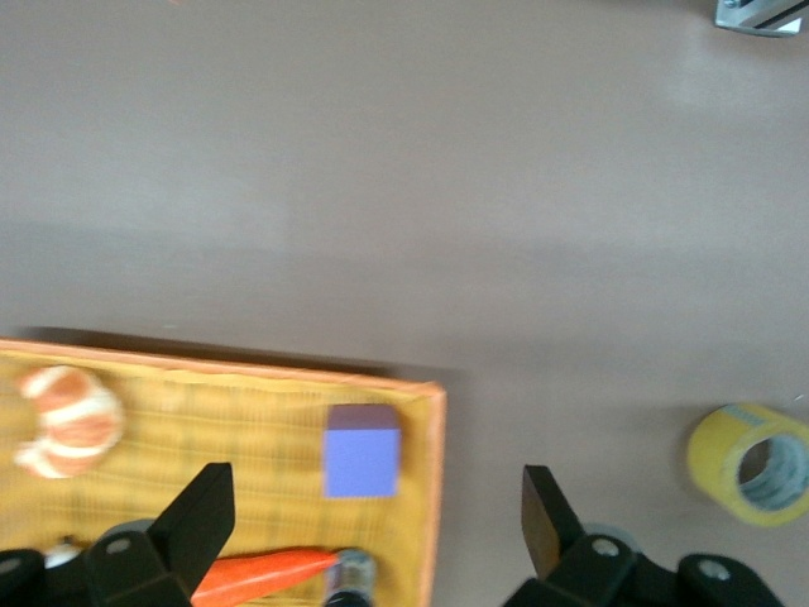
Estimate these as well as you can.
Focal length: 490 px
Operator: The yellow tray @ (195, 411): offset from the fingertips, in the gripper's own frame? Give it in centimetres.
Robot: Left by 18.7 centimetres, down by 5.8 centimetres, forward by 28.2 centimetres.
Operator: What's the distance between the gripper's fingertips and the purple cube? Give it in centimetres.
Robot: 24.5 centimetres.
